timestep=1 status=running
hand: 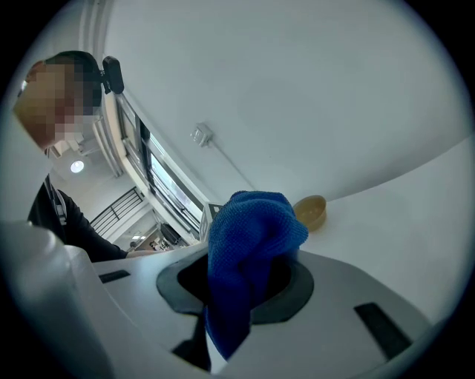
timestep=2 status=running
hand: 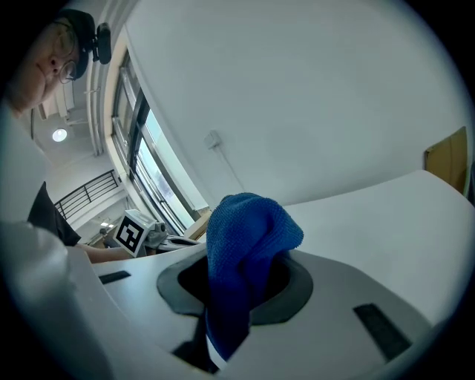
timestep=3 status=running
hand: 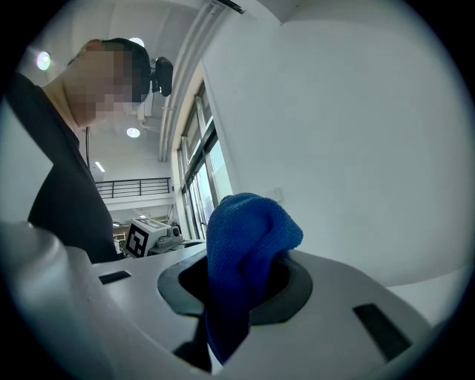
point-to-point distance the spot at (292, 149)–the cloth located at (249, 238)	0.61 m
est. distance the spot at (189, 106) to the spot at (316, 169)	3.76 m
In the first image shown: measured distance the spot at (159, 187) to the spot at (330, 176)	3.29 m
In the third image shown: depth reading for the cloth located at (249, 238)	0.06 m
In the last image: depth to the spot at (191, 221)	3.21 m
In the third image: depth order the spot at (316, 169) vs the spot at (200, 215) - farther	The spot at (200, 215)
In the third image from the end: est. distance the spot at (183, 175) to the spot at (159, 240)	3.60 m
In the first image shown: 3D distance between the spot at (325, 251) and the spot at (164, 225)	4.09 m
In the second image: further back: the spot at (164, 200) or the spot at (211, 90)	The spot at (164, 200)
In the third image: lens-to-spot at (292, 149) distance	0.54 m
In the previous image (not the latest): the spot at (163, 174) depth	1.56 m
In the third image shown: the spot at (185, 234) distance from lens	3.49 m
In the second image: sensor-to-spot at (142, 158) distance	1.85 m
